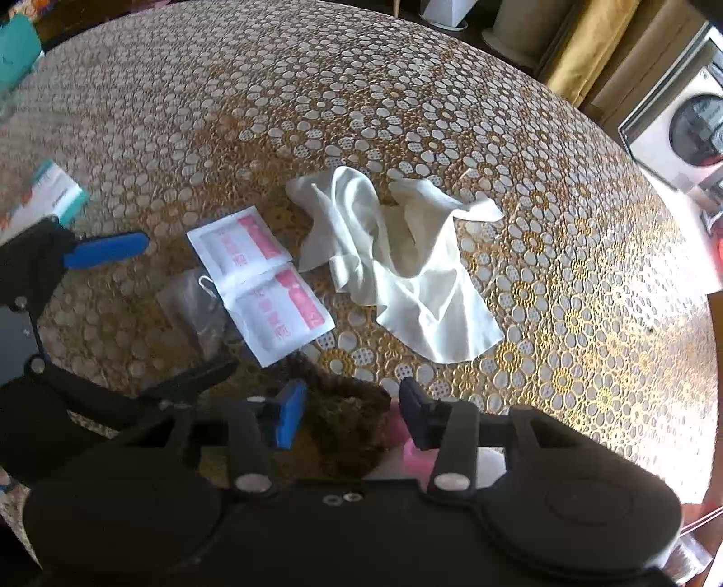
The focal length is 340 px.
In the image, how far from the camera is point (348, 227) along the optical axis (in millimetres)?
175

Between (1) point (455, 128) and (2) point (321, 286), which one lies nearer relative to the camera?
(2) point (321, 286)

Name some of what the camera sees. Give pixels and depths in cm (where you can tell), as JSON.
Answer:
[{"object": "crumpled white cloth", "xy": [402, 266], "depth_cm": 17.7}, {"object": "gold floral lace cover", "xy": [565, 270]}]

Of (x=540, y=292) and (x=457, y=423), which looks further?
(x=540, y=292)

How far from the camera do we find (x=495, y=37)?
3.315 ft

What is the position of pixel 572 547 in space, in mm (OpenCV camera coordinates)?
(37, 41, 37)

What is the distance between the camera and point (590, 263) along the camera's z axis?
221 millimetres

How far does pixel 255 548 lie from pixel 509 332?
0.634 feet

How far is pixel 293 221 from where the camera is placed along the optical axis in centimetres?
20.1

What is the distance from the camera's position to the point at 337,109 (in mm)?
233

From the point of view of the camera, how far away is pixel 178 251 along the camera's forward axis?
18.9 centimetres

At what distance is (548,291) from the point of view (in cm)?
20.9

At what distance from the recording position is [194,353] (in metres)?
0.173

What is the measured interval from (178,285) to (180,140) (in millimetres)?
126

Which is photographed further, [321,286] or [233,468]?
[321,286]

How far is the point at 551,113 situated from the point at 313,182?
28.0 cm

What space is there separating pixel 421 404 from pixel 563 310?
0.160 meters

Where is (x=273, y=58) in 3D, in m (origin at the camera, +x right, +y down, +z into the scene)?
(-0.078, -0.239, 0.249)
